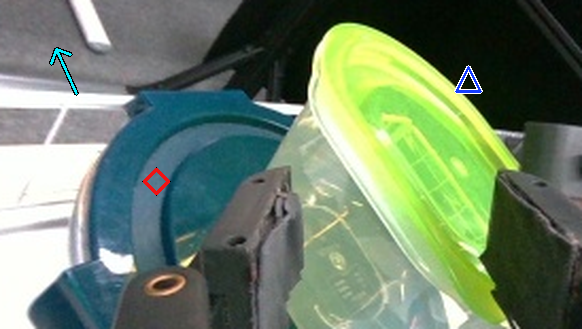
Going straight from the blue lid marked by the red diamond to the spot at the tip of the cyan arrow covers 149 cm.
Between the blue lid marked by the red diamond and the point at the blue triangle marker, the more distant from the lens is the point at the blue triangle marker.
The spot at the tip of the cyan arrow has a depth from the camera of 145 cm.
